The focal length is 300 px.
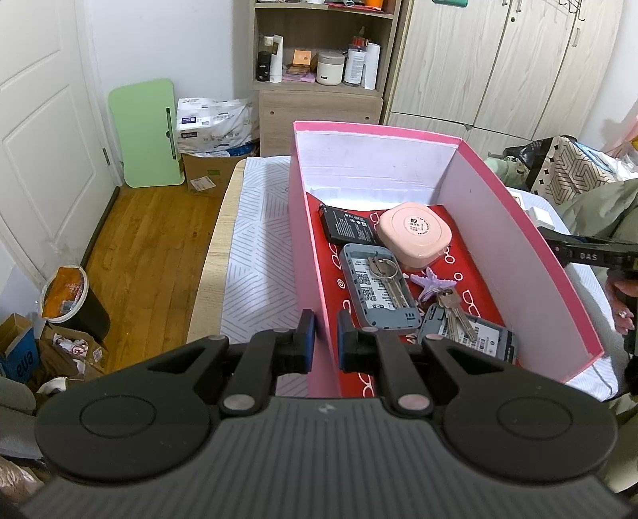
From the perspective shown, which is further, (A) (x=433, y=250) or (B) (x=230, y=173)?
(B) (x=230, y=173)

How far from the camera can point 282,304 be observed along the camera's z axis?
10.49 inches

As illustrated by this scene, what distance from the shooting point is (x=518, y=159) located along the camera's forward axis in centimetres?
109.0

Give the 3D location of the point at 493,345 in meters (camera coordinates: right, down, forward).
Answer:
(0.156, 0.091, 0.231)

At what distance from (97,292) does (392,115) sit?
1.400 meters

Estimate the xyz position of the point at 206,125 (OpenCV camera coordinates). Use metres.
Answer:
(-0.484, -0.495, 1.084)

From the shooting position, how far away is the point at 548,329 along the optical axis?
0.198 metres

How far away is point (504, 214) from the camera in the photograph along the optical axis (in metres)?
0.263

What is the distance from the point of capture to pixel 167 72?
1.089m

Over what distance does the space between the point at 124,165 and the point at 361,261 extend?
1.605 meters

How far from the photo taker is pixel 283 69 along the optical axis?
1.019m

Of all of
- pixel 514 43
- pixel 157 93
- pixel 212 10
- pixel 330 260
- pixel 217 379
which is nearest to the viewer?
pixel 217 379

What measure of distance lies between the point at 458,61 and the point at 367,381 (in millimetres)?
1115

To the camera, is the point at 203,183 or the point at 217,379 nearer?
the point at 217,379

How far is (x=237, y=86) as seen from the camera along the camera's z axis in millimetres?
1220

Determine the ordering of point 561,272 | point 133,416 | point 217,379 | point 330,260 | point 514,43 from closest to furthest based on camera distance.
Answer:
point 133,416 < point 217,379 < point 561,272 < point 330,260 < point 514,43

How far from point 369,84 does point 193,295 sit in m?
1.050

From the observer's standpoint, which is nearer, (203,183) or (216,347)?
(216,347)

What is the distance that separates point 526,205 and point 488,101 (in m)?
0.797

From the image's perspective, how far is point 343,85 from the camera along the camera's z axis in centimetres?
101.8

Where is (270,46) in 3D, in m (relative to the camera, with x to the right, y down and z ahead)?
(-0.197, -0.728, 0.891)

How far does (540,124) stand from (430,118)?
61.9 cm

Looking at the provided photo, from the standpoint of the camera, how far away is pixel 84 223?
3.475 feet
